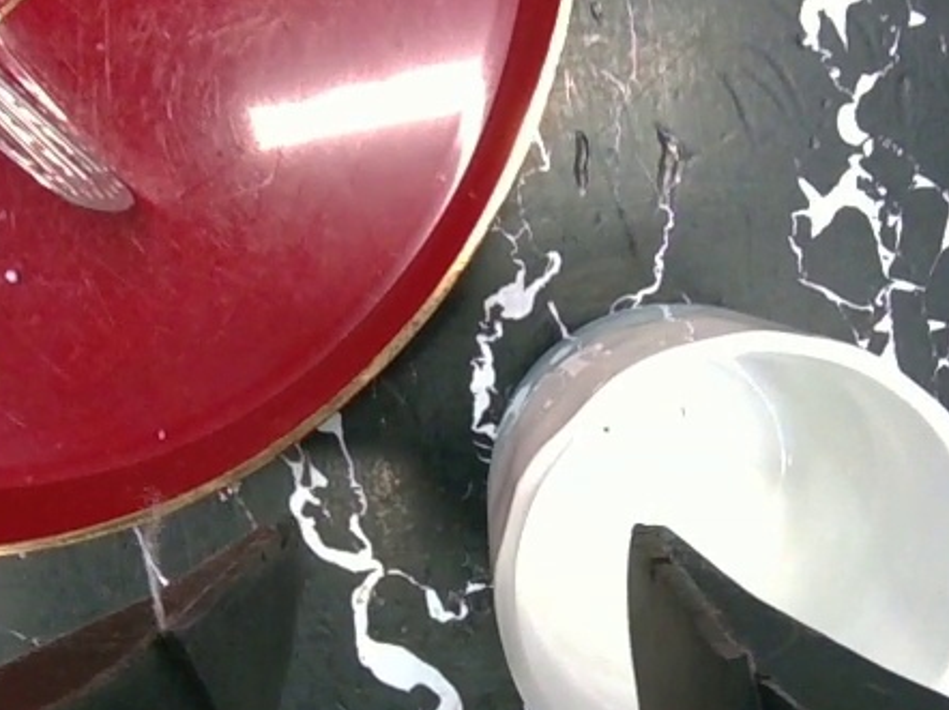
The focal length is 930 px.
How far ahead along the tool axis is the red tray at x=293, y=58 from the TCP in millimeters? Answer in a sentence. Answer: The axial distance from the jaws to the red tray at x=293, y=58 is 124 millimeters.
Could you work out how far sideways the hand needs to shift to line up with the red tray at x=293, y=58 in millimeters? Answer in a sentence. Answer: The side-to-side move that centers the gripper on the red tray at x=293, y=58 is 40 millimeters left.
